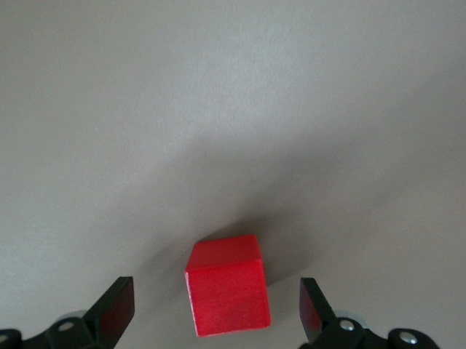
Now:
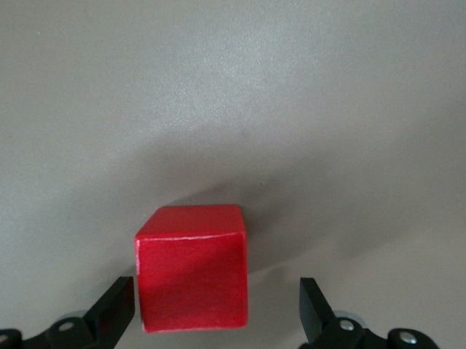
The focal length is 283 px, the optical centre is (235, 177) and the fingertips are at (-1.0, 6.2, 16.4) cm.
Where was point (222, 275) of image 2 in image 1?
[248, 291]
